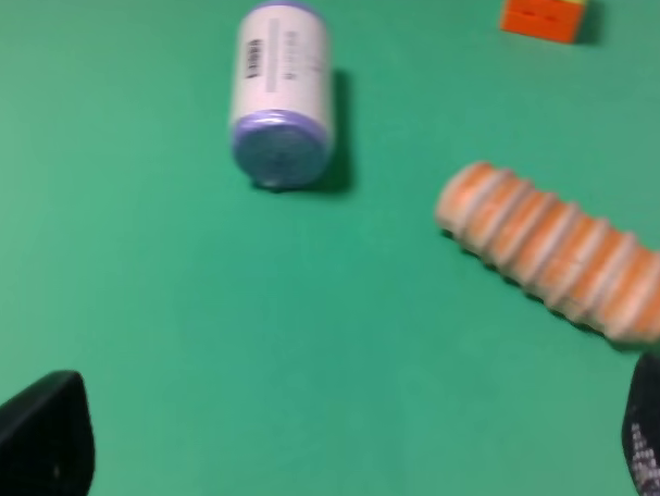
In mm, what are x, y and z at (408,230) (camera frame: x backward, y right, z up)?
(-420, 50, 11)

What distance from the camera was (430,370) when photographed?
0.369 metres

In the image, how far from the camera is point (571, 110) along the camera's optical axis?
48.4cm

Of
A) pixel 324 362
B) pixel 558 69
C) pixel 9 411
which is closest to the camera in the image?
pixel 9 411

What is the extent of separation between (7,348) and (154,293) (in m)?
0.082

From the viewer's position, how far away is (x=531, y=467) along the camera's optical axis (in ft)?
1.126

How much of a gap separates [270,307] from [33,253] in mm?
146

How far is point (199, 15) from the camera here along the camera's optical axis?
52.4 cm

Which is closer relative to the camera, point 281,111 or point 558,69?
point 281,111

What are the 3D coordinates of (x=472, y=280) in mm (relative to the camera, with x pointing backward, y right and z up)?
(-402, 87, -20)

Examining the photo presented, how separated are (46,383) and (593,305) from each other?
0.320 m

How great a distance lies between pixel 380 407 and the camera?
0.356m

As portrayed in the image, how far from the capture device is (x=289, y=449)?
34.1 cm

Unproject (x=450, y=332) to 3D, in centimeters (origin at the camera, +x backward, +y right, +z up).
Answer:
(-38.2, 7.0, -4.9)

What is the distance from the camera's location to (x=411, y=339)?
0.379 metres

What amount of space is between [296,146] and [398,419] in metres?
0.170

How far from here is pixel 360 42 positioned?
51.6 centimetres

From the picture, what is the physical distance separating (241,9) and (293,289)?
0.260m

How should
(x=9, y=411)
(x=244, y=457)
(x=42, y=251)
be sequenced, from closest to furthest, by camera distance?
(x=9, y=411) → (x=244, y=457) → (x=42, y=251)

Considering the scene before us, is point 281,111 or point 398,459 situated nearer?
point 398,459

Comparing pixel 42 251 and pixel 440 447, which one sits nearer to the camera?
pixel 440 447

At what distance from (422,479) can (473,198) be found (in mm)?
161

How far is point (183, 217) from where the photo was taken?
418 millimetres
